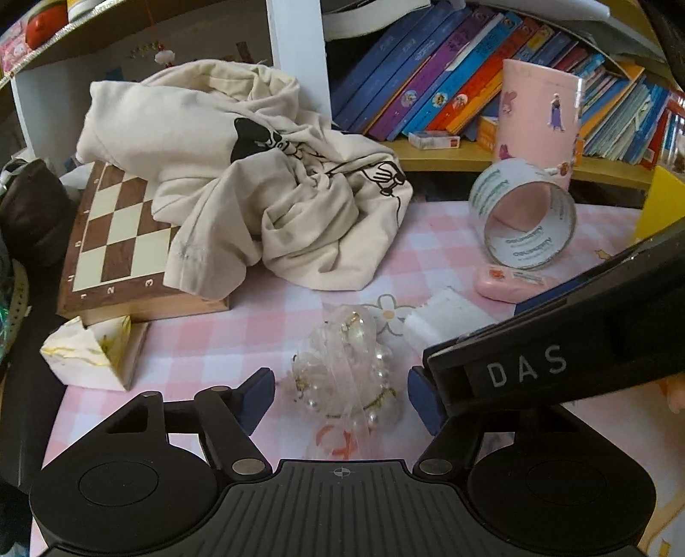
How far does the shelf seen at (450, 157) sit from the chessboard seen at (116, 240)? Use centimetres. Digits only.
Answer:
33.1
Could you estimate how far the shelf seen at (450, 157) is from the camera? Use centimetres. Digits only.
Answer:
31.5
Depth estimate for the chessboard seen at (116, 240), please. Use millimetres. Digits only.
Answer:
193
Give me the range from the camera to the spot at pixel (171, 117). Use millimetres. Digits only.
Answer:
155
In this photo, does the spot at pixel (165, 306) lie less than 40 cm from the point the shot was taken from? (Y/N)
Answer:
Y
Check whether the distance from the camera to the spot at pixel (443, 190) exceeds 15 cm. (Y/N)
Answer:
Y
